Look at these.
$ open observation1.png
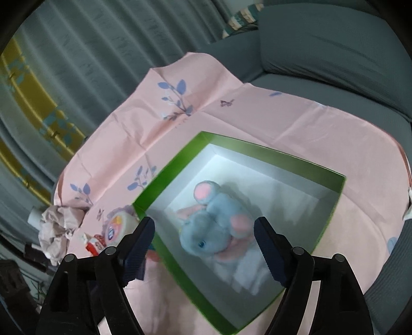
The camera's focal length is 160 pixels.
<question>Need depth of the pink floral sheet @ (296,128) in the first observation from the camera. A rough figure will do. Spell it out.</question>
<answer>twenty-nine centimetres</answer>
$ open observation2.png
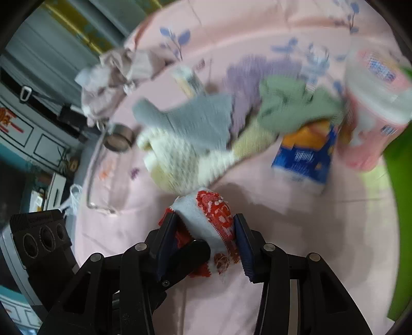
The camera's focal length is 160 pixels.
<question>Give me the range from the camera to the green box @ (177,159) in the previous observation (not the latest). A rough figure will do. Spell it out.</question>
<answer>twenty-nine centimetres</answer>
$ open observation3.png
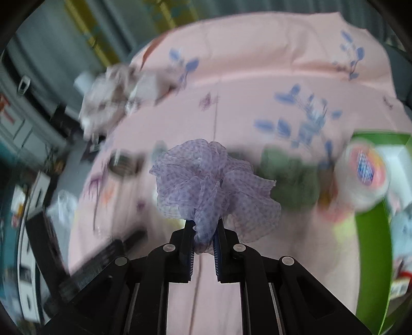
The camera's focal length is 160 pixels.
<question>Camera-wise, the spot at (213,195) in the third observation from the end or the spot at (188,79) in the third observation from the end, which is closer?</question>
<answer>the spot at (213,195) in the third observation from the end</answer>
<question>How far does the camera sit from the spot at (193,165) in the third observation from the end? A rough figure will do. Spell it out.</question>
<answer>thirty-one centimetres</answer>
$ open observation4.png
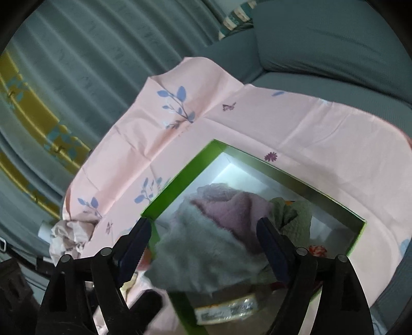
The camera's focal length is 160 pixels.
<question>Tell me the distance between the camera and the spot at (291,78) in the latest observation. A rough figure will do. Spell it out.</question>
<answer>forty-two centimetres</answer>
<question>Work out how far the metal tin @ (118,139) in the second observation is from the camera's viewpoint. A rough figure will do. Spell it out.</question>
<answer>twenty-seven centimetres</answer>
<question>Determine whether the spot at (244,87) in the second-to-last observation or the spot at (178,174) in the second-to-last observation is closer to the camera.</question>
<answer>the spot at (178,174) in the second-to-last observation</answer>
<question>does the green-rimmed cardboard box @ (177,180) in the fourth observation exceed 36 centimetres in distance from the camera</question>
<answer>no</answer>
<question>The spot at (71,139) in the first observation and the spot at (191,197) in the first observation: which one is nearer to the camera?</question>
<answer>the spot at (191,197) in the first observation</answer>
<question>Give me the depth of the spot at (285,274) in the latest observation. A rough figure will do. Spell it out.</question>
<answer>six centimetres</answer>
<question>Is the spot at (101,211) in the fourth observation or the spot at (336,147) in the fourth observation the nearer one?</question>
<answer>the spot at (336,147) in the fourth observation</answer>
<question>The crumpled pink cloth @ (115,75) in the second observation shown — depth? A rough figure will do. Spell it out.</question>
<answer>thirty-nine centimetres</answer>
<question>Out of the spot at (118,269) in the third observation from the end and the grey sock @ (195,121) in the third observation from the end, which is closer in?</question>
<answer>the spot at (118,269) in the third observation from the end</answer>
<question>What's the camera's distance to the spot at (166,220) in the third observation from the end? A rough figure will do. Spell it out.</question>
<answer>ten centimetres</answer>
